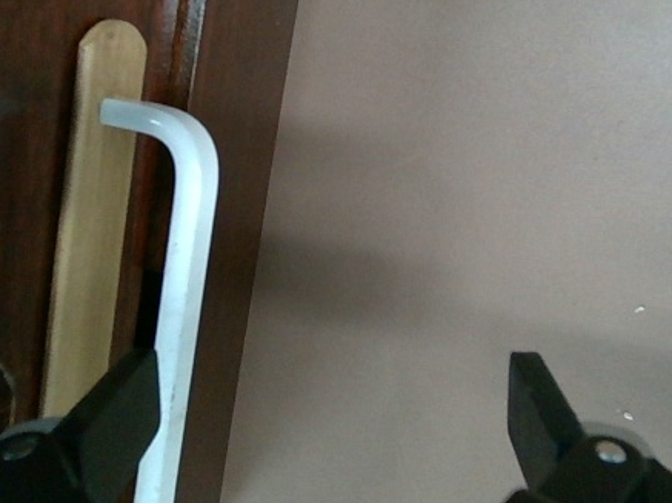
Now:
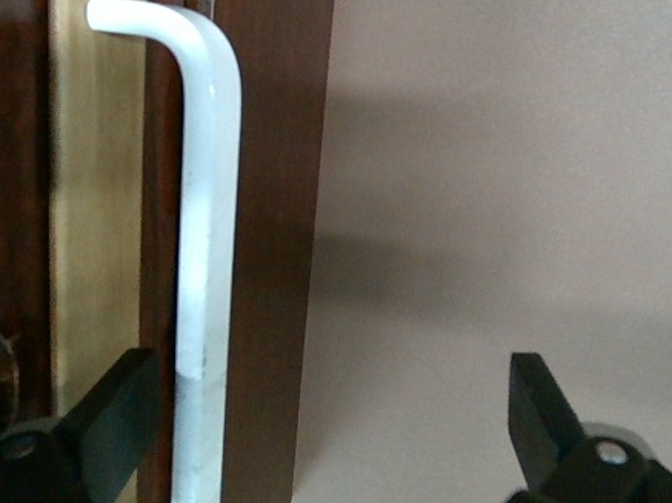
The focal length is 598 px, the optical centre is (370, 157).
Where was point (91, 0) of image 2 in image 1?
[103, 102]
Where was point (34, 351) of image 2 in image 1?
[28, 386]
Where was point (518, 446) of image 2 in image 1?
on the gripper
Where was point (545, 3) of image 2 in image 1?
[465, 94]
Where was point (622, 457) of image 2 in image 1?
on the gripper
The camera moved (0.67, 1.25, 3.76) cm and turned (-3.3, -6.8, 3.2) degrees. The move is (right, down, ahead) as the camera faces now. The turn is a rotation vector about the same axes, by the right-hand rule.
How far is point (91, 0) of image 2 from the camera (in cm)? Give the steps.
Match in image 1: (103, 102)
Lens distortion: small
With the camera's turn undone = (103, 102) rotated by (3.3, 6.8, -3.2) degrees = (179, 83)
Parallax in x = 179 - 91 = 88 px
Pixels from centre = 179 - 370 = -191 px
Depth = (focal length * move right - pixels from centre * move ahead) / parallax = (598 * 0.67 - (-191) * 3.76) / 88 = (400.66 - (-718.16)) / 88 = 1118.82 / 88 = 12.7 cm
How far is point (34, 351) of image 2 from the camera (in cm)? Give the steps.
Match in image 1: (28, 386)
Lens distortion: small
With the camera's turn undone = (28, 386) rotated by (3.3, 6.8, -3.2) degrees = (133, 351)
Parallax in x = 133 - 34 = 99 px
Pixels from centre = 133 - 370 = -237 px
Depth = (focal length * move right - pixels from centre * move ahead) / parallax = (598 * 0.67 - (-237) * 3.76) / 99 = (400.66 - (-891.12)) / 99 = 1291.78 / 99 = 13.0 cm
